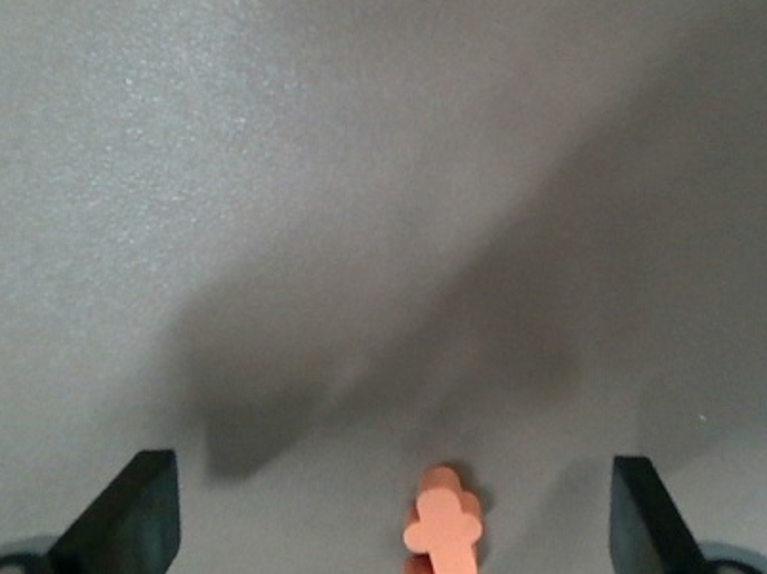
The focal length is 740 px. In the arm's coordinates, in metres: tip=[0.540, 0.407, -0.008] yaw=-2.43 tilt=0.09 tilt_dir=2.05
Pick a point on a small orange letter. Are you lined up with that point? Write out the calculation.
Small orange letter: pixel (441, 533)
Where the gripper would land: (400, 471)
Offset right in the picture ≈ 0.009 m
Offset up in the picture ≈ -0.006 m
Picture right, in the arm's axes = (cos(yaw), sin(yaw)) = (cos(-2.43), sin(-2.43)) = (-0.757, -0.653)
Picture up, in the arm's axes = (-sin(yaw), cos(yaw)) = (0.653, -0.757)
Move = offset right · picture right + offset up · picture up = 0.009 · (-0.757, -0.653) + (-0.006) · (0.653, -0.757) = (-0.011, -0.001) m
Target = tip + move = (0.540, 0.407) + (-0.011, -0.001) = (0.529, 0.406) m
Length of the move = √((-0.011)² + (-0.001)²) = 0.011 m
Lined up (within 0.02 m)? 0.011 < 0.02, so yes
